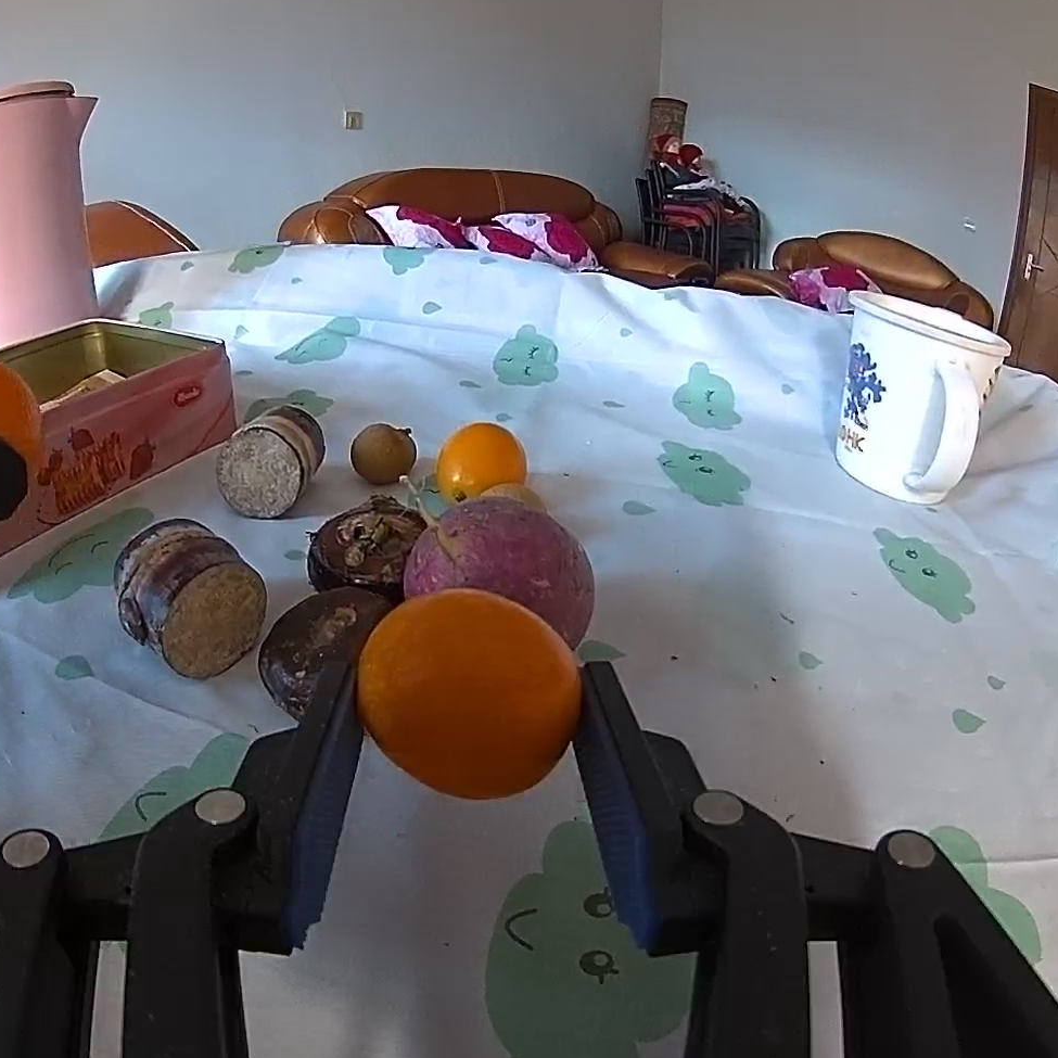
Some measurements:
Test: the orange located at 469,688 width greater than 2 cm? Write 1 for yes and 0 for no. 1
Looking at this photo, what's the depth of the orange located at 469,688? 10.0 cm
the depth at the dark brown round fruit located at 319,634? 16.5 cm
